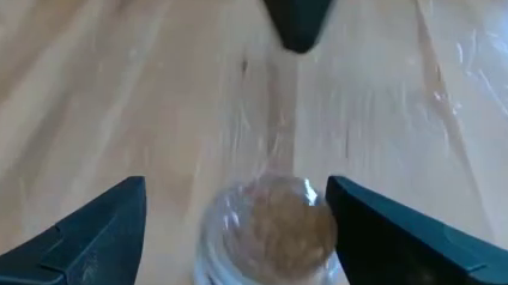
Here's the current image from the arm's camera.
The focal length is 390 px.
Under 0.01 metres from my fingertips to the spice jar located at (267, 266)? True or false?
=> false
